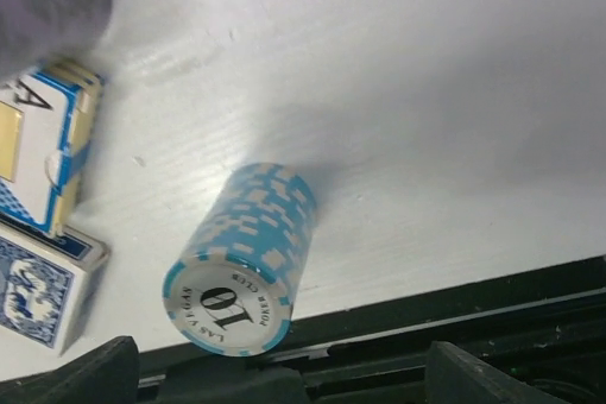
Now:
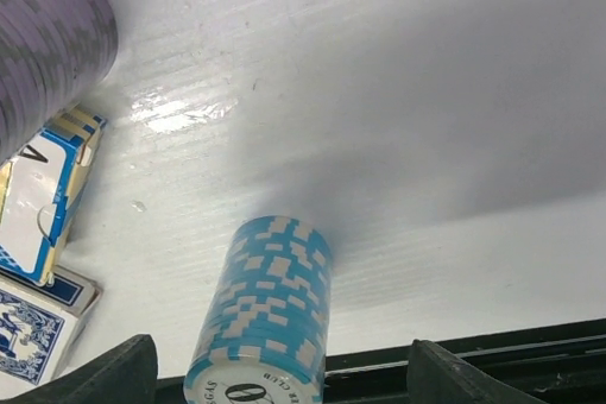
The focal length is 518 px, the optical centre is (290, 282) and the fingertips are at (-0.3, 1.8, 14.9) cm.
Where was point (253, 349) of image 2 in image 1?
[221, 249]
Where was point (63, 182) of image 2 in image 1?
[66, 127]
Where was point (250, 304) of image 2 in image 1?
[225, 220]
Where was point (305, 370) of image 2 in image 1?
[271, 271]
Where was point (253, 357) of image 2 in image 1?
[220, 255]
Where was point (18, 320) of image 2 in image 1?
[33, 276]
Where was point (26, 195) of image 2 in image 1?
[35, 144]
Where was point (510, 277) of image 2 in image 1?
[493, 216]
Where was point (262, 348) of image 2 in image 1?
[229, 248]
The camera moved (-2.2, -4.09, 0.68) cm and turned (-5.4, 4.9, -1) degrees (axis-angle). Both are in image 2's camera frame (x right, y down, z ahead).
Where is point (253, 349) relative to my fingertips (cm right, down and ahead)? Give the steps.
Match in image 1: (221, 249)
Lens distortion: small
With the camera's turn undone = (221, 249) rotated by (5.4, -4.9, 1) degrees = (175, 197)
Disparity in y = 197 - 349 = -152 px
Pixels from centre = 197 - 282 = -85 px
Depth = (focal length × move down - pixels from centre × move ahead) / disparity = (518 × (-4.09) - (-85) × 0.68) / (-152) = (-2118.62 - (-57.8)) / (-152) = -2060.82 / (-152) = 13.6 cm
Right of the camera = (x - centre x) × depth / focal length = (253 - 290) × 13.6 / 518 = -1.0 cm
Down from the camera = (y - centre y) × depth / focal length = (349 - 282) × 13.6 / 518 = 1.8 cm
Offset = (right, down, depth) - fingertips = (-1.0, 1.8, 13.6) - (-0.3, 1.8, 14.9) = (-0.7, 0.0, -1.3) cm
If I closed now, would that point be between the fingertips? maybe
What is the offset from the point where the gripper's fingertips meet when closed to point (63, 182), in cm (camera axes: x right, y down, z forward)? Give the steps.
Match in image 1: (66, 127)
Lens distortion: small
With the camera's turn undone = (66, 127) rotated by (5.4, -4.9, 1) degrees = (6, 59)
Disparity in y = 59 - 182 = -123 px
Pixels from centre = 59 - 282 = -223 px
Depth = (focal length × move down - pixels from centre × move ahead) / disparity = (518 × (-4.09) - (-223) × 0.68) / (-123) = (-2118.62 - (-151.64)) / (-123) = -1966.98 / (-123) = 16.0 cm
Right of the camera = (x - centre x) × depth / focal length = (63 - 290) × 16.0 / 518 = -7.0 cm
Down from the camera = (y - centre y) × depth / focal length = (182 - 282) × 16.0 / 518 = -3.1 cm
Offset = (right, down, depth) - fingertips = (-7.0, -3.1, 16.0) - (-0.3, 1.8, 14.9) = (-6.7, -4.9, 1.1) cm
If I closed now, would that point be between the fingertips? no
